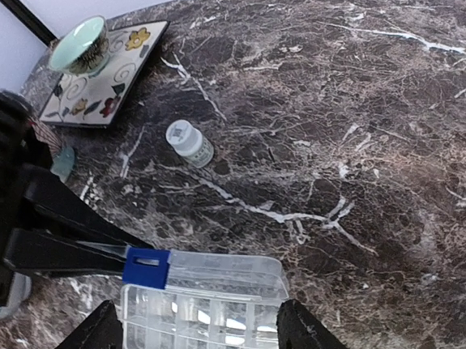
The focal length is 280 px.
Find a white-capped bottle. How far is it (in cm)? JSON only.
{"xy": [185, 139], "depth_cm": 23.8}
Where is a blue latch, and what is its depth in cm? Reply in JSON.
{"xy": [146, 269], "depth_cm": 12.9}
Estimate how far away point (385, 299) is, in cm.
16.5
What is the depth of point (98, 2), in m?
0.530
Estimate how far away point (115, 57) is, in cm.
42.3
